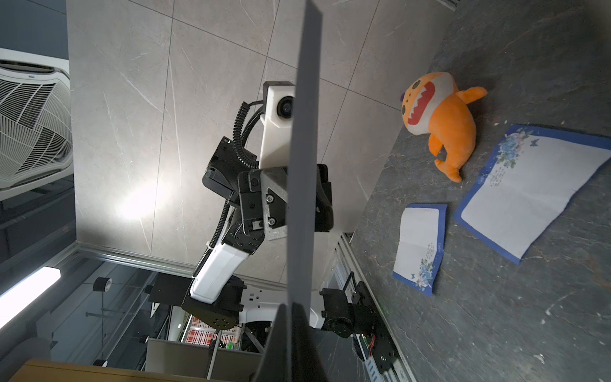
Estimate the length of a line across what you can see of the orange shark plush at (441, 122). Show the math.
True size ≈ 15.7 cm
Opposite edges: (401, 107), (475, 136)
Size in pixels = √((475 − 401)² + (136 − 107)²) = 79 px
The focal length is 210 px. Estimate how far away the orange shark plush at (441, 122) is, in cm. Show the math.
Depth = focal length × true size / size in pixels = 210 × 15.7 / 79 = 41.7 cm
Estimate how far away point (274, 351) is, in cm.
6.7
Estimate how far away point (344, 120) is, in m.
0.673
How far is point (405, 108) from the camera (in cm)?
49.0
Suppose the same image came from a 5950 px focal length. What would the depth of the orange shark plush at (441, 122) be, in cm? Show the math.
Depth = focal length × true size / size in pixels = 5950 × 15.7 / 79 = 1182.5 cm
